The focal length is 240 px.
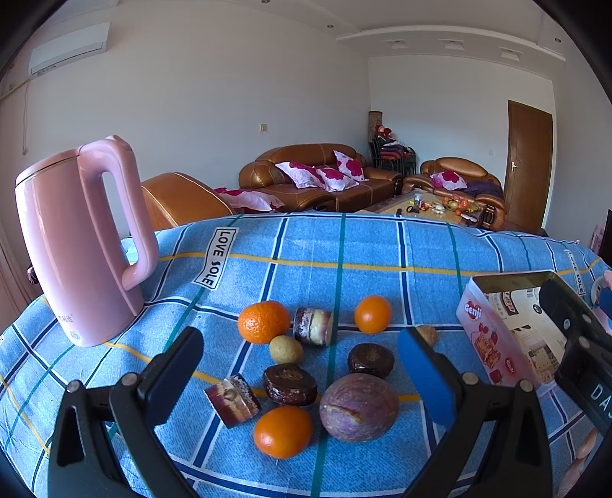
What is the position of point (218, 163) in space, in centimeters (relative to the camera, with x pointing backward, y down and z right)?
(-215.5, -100.6, -82.1)

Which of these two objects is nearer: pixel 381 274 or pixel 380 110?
pixel 381 274

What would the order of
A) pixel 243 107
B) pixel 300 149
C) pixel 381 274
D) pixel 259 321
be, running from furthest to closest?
pixel 300 149, pixel 243 107, pixel 381 274, pixel 259 321

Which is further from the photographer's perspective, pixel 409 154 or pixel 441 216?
pixel 409 154

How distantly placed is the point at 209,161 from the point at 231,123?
1.561 feet

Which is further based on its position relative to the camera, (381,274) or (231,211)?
(231,211)

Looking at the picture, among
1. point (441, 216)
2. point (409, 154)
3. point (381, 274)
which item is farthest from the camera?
point (409, 154)

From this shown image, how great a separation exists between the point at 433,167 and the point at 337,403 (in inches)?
155.75

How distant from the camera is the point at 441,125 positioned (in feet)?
9.70

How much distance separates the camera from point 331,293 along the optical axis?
10.13 inches

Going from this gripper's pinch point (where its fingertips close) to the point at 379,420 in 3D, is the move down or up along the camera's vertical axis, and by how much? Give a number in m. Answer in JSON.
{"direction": "down", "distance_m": 0.054}

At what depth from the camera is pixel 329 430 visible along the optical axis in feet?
0.36

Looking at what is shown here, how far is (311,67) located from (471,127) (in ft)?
8.97

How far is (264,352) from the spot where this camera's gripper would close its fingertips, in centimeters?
9.1

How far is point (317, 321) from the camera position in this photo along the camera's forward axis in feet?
0.63

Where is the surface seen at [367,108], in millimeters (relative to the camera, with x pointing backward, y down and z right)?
(-3585, -2890, 1285)

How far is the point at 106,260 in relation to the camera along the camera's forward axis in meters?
0.20

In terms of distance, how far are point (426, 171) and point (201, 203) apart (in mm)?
3498

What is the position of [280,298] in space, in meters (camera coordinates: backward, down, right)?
(-0.256, 0.040, -0.021)

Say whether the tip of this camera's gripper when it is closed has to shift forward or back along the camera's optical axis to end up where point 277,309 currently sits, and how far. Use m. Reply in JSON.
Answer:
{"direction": "forward", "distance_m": 0.069}

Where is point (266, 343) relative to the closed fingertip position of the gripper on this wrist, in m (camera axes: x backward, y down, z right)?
(-0.060, 0.035, -0.027)

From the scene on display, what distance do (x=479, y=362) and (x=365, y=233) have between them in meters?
0.21

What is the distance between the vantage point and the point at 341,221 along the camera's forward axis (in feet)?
1.01

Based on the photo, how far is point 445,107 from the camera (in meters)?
2.76

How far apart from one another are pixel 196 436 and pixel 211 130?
2.46m

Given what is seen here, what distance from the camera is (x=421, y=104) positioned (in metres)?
3.01

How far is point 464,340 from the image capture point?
18.7cm
